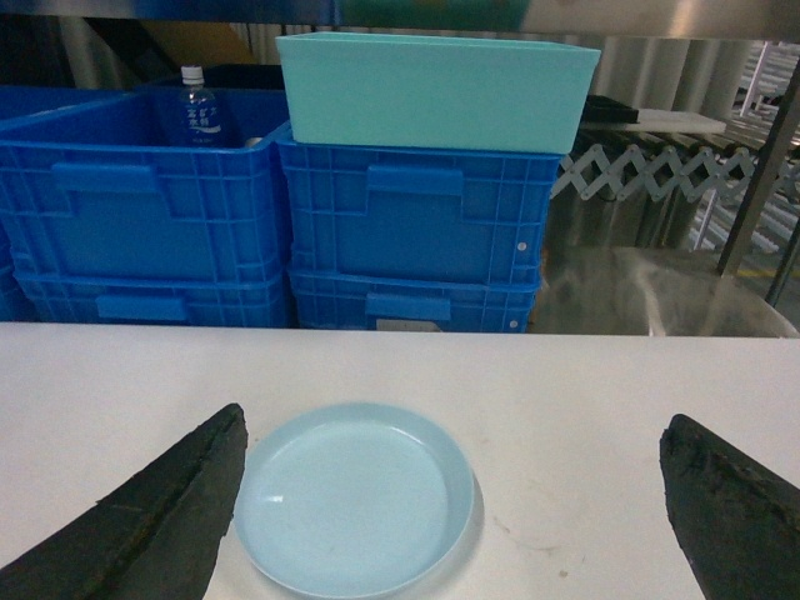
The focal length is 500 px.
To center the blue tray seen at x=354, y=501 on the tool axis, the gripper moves 5.4 cm to the left and 25.2 cm down.
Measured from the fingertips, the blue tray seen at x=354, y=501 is 31.8 cm away.
